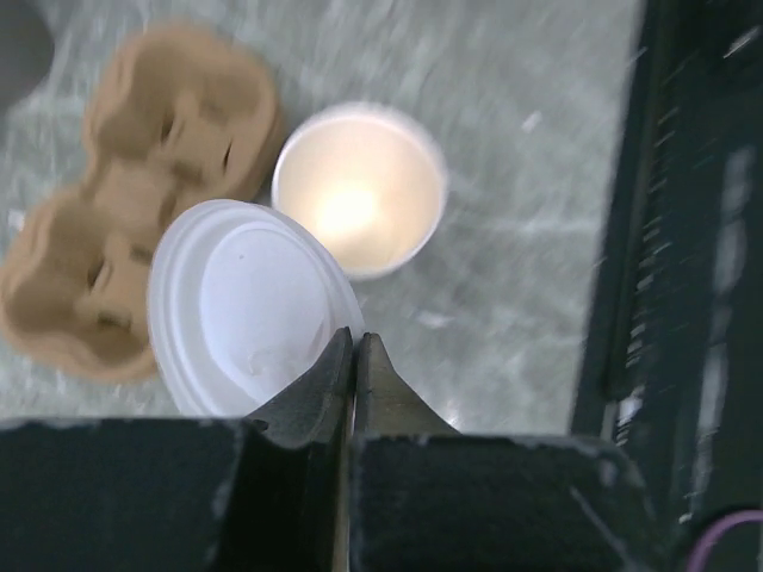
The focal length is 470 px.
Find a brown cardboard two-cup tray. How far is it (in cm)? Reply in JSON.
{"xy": [184, 128], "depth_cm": 31.9}
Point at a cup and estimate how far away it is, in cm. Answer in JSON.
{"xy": [361, 173], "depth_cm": 27.0}
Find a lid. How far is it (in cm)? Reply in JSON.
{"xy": [250, 298], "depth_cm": 16.7}
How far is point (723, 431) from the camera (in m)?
0.350
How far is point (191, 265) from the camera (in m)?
0.170
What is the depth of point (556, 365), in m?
0.350
